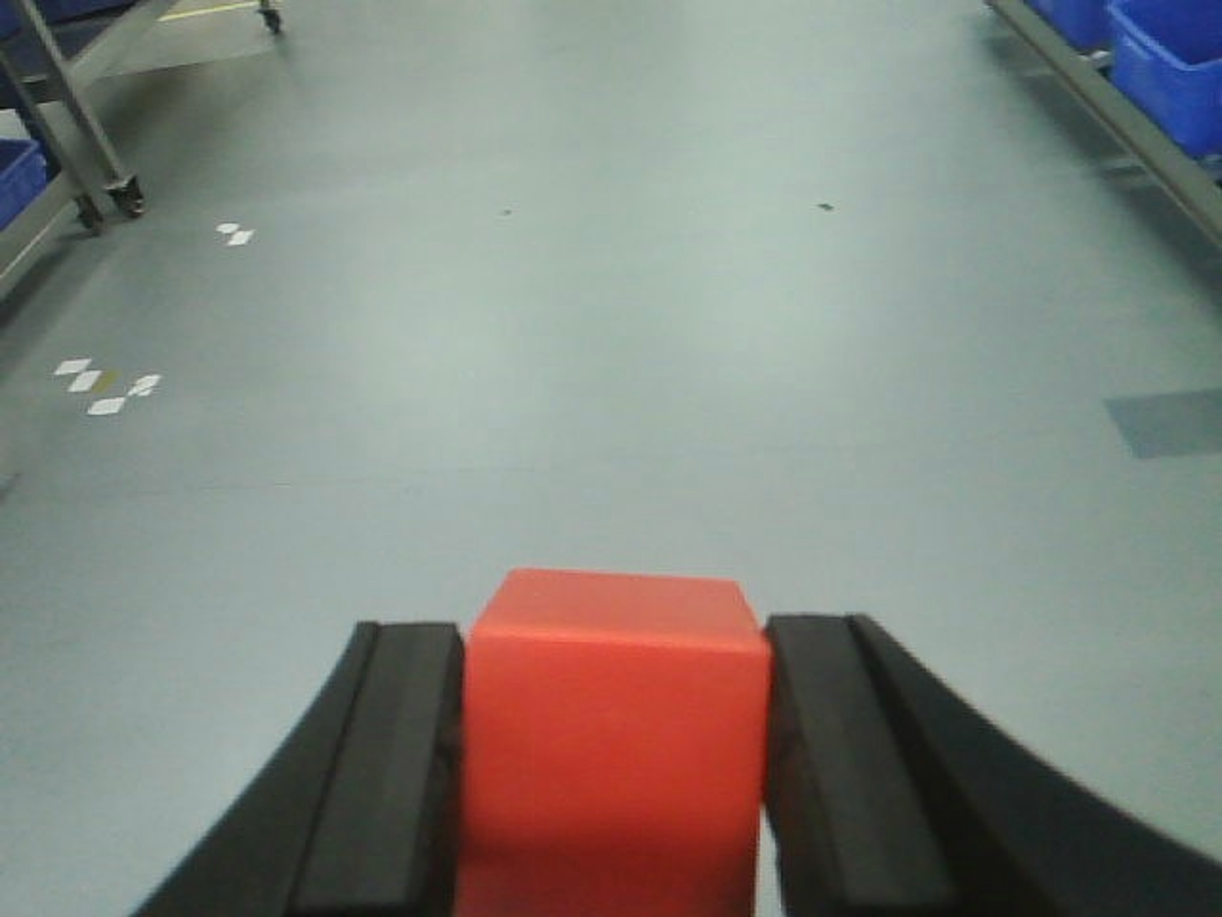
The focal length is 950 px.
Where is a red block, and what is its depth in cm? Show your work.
Location: (617, 688)
Opposite edges: (464, 741), (765, 754)
Size in pixels = √((765 − 464)² + (754 − 741)²) = 301 px
Actual size ≈ 3.3 cm
Distance from the camera = focal length × actual size ÷ size in pixels = 950 × 3.3 ÷ 301 = 10.4 cm
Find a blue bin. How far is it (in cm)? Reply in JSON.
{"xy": [1177, 75], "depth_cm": 139.6}
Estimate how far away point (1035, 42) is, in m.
1.880
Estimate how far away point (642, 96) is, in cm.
246.8
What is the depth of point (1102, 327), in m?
1.521
